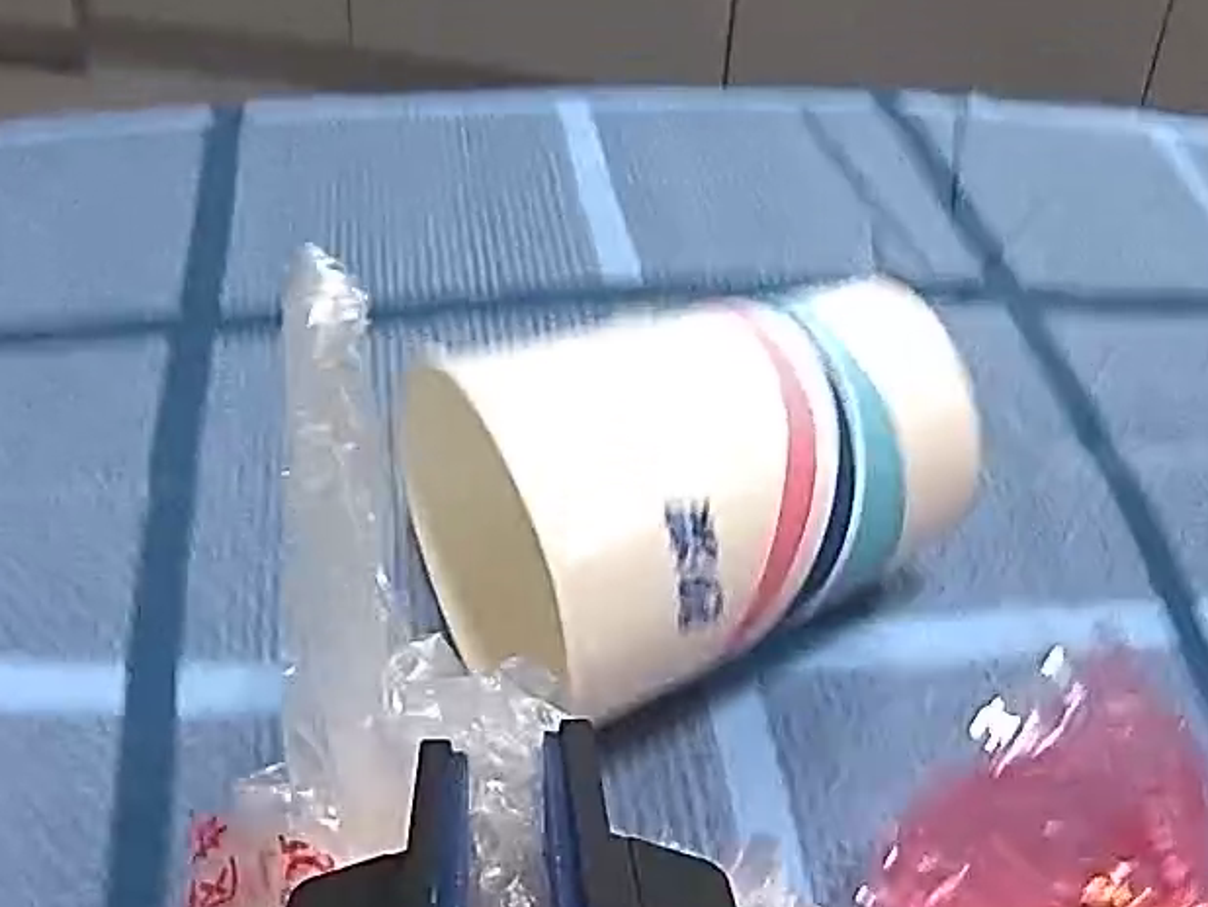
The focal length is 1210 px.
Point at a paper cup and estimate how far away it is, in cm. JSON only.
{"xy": [624, 501], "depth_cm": 17.2}
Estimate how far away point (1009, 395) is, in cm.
26.9
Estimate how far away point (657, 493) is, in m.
0.17
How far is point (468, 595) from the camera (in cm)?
20.4
